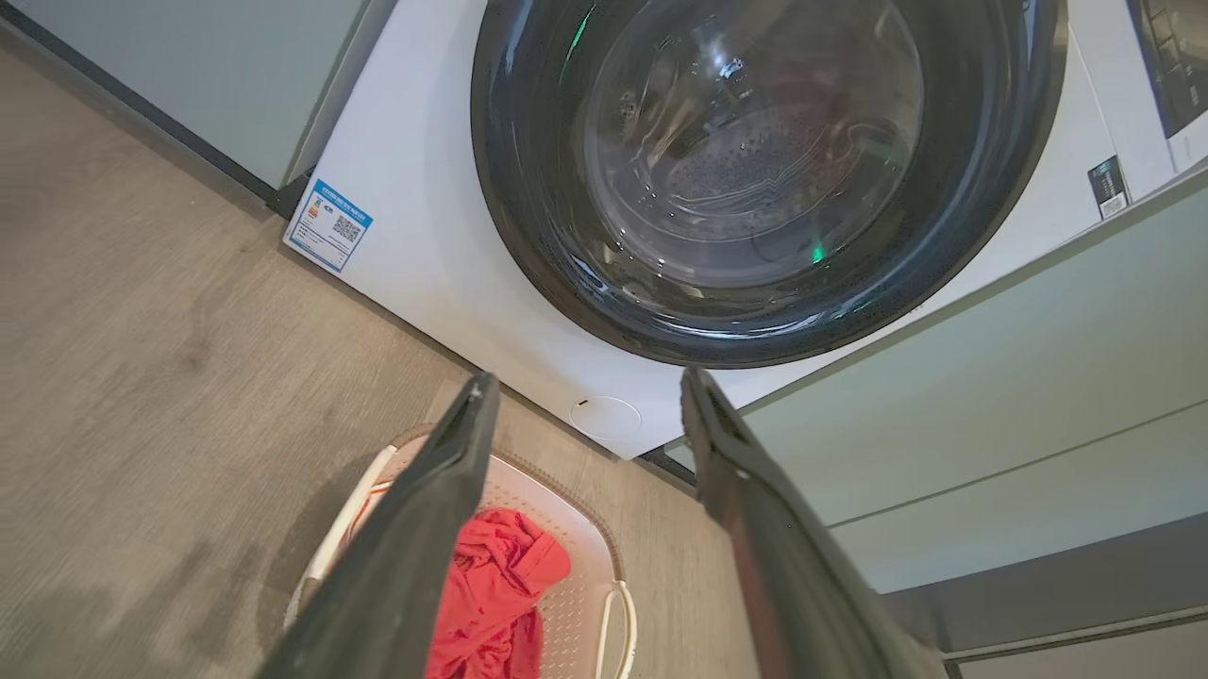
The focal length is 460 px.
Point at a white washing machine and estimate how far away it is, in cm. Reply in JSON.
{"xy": [644, 187], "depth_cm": 47.2}
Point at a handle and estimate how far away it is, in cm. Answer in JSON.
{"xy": [618, 586], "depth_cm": 48.0}
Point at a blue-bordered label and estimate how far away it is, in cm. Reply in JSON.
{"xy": [328, 229], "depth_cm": 53.2}
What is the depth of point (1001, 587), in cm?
106.0
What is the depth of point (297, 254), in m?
0.590
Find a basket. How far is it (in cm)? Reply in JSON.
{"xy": [577, 602], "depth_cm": 49.8}
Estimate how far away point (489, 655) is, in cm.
45.4
